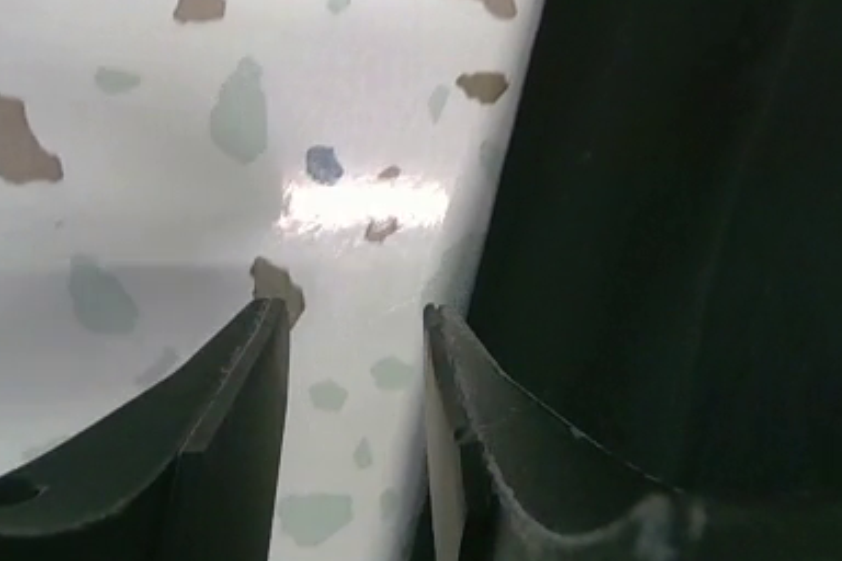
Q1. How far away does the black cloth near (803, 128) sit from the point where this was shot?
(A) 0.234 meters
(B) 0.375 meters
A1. (A)

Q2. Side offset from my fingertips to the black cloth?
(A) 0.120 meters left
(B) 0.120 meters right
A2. (B)

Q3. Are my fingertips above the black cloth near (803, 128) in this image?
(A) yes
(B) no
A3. (B)

